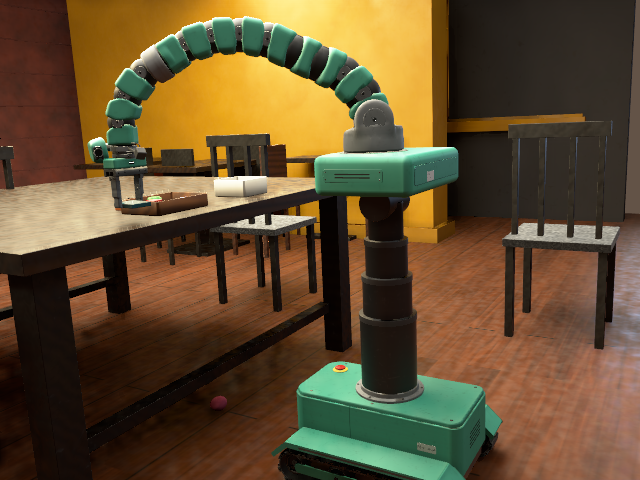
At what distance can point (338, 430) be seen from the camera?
1.714 metres

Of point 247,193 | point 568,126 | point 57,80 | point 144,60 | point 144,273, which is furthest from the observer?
point 57,80

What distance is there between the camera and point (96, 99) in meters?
6.629

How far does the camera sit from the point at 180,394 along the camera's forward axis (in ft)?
6.150

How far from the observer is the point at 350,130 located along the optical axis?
5.203 ft

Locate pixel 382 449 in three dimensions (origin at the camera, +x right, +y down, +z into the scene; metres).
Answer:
(0.169, 0.566, 1.634)

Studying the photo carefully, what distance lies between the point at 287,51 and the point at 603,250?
5.421 ft

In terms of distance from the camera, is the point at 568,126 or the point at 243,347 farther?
the point at 568,126

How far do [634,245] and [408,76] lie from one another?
214.1cm

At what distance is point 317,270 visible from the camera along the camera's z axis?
4187 mm

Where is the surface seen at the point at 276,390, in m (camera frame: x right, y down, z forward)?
(-0.167, 0.579, 2.328)

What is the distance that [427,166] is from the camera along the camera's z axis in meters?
1.491

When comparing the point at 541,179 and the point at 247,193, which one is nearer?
the point at 247,193

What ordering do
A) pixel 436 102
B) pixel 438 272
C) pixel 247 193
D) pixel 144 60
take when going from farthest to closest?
1. pixel 436 102
2. pixel 438 272
3. pixel 247 193
4. pixel 144 60

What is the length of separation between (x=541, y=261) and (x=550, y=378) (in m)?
1.976

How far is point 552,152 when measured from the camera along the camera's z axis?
18.504 ft

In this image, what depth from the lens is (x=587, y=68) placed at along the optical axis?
5363 mm

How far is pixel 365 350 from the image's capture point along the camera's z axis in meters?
1.691

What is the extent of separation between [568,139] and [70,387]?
5.168m

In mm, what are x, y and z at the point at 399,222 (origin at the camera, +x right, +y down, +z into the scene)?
(214, -47, 1627)

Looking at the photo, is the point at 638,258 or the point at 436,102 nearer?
the point at 638,258

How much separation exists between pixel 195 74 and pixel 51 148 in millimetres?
2118

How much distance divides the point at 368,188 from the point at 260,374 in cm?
128.0
